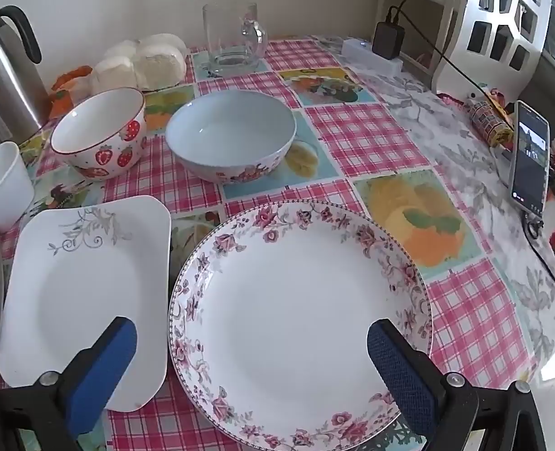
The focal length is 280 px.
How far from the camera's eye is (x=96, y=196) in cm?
24.7

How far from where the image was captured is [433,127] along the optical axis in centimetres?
34.2

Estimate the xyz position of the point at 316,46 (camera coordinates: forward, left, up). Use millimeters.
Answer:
(465, -85, 351)

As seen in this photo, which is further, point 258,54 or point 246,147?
point 258,54

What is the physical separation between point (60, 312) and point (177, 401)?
125 millimetres

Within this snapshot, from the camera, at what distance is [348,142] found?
0.989ft

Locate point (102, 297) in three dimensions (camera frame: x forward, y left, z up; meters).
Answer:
(0.184, 0.138, -0.057)

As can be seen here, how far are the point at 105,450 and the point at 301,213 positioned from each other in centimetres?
23.9

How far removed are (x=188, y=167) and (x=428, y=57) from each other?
2.262 ft

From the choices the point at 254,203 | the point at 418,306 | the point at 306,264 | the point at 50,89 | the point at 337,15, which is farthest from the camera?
the point at 337,15

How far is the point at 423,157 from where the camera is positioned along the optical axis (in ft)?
0.987

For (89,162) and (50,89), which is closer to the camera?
(89,162)

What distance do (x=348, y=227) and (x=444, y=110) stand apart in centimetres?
34.1

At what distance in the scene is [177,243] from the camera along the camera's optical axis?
0.730ft

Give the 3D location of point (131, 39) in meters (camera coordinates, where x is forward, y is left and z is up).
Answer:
(0.424, 0.288, 0.395)

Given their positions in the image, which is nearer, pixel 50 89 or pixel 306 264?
pixel 306 264

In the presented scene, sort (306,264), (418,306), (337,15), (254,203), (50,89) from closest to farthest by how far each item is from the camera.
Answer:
(418,306) → (306,264) → (254,203) → (50,89) → (337,15)

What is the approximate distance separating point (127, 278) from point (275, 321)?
4.74 inches

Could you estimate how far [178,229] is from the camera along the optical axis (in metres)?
0.230

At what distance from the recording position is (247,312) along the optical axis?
0.620 ft

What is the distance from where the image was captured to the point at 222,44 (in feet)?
1.124

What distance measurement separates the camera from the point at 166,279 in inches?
6.93

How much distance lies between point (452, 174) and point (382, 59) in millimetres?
261
